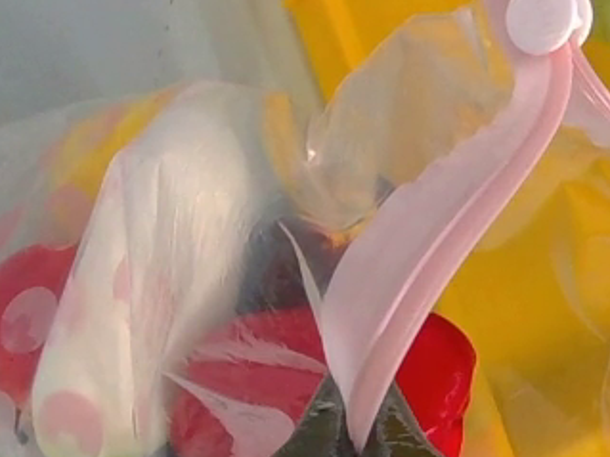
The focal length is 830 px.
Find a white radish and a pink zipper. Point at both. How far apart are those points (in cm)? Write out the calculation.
White radish: pixel (148, 268), depth ≈ 26.1 cm
Pink zipper: pixel (454, 211), depth ≈ 13.8 cm
Offset across the image ≈ 8.5 cm
Depth offset = 26.1 - 13.8 = 12.3 cm
Distance = √(offset across the image² + depth offset²) = √(8.5² + 12.3²) = 15.0 cm
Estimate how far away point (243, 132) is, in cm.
27.9
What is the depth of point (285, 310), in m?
0.261
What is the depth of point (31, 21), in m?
0.400
